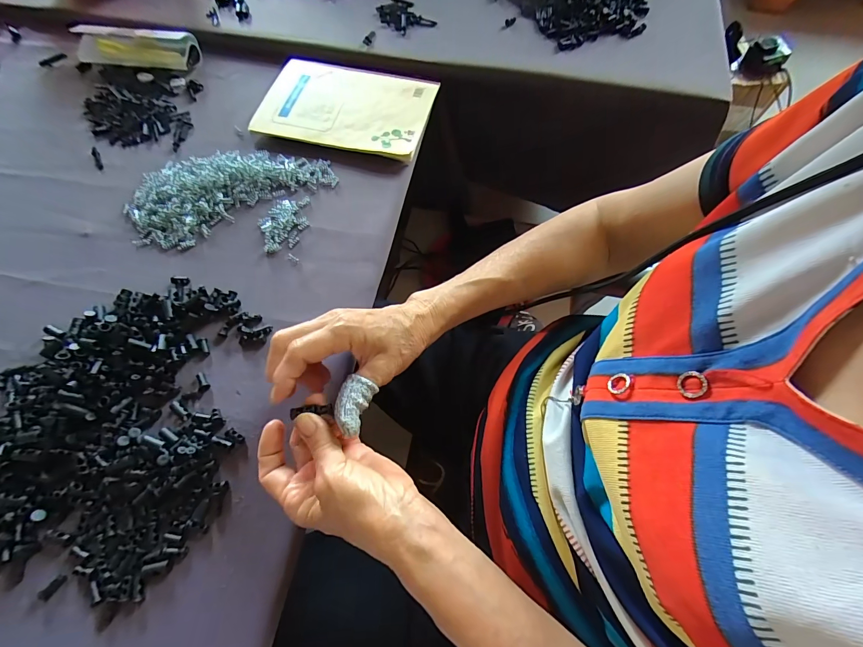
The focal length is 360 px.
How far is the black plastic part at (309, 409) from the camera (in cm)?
26.8
